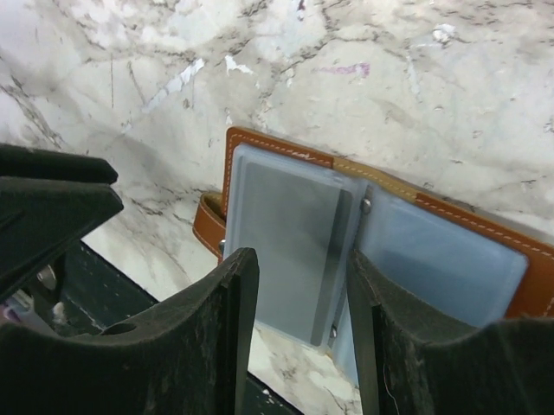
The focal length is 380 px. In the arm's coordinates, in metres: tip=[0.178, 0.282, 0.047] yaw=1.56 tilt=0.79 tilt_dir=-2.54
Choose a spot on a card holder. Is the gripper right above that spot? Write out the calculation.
Card holder: pixel (310, 205)
Spot straight below the gripper: (329, 239)
Offset right in the image ≈ -0.008 m
Offset up in the image ≈ 0.015 m
Image right, in the arm's axes = (cos(yaw), sin(yaw)) = (cos(1.56), sin(1.56)) = (0.011, 1.000)
Image up, in the arm's axes = (-sin(yaw), cos(yaw)) = (-1.000, 0.011)
Move = offset right × image right + offset up × image up = -0.008 × (0.011, 1.000) + 0.015 × (-1.000, 0.011) = (-0.015, -0.008) m
Target = tip + move = (0.178, 0.282) + (-0.015, -0.008) = (0.163, 0.274) m
Length of the move = √((-0.015)² + (-0.008)²) = 0.017 m
Lined up (within 0.02 m)? 0.017 < 0.02, so yes
